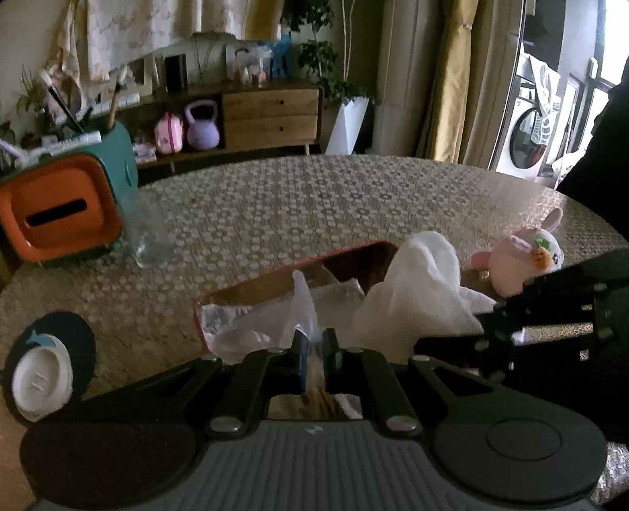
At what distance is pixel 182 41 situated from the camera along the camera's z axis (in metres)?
1.19

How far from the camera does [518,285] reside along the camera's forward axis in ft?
0.85

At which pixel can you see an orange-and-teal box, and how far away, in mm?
(64,213), 263 mm

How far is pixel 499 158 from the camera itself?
5.038 ft

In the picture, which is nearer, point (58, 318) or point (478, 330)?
point (478, 330)

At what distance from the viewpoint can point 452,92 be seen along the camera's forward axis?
130.1cm

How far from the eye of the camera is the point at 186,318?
0.862ft

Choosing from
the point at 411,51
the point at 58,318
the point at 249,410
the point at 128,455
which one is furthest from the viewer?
the point at 411,51

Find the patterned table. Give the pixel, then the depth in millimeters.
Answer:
[317,205], 427 millimeters

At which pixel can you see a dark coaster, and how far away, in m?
(82, 345), 0.219 m

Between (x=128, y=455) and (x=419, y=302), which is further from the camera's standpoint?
(x=419, y=302)

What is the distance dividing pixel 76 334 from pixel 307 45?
1.69 m

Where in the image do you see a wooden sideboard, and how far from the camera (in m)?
[268, 117], 1.386 m

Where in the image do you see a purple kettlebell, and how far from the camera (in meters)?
[202,127], 1.315 meters

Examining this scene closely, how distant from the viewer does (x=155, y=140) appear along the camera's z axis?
131.4cm

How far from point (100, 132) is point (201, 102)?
1.18 meters

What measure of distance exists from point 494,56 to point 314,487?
181.3 centimetres

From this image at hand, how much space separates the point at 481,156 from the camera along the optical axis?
4.886 ft

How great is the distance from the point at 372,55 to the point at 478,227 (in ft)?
5.00

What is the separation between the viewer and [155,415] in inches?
2.19

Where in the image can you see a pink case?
(169, 133)

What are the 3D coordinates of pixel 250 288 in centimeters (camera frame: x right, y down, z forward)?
(-4.9, 2.5, 22.7)

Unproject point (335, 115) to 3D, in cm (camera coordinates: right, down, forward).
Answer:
(11.6, -75.7, 150.2)
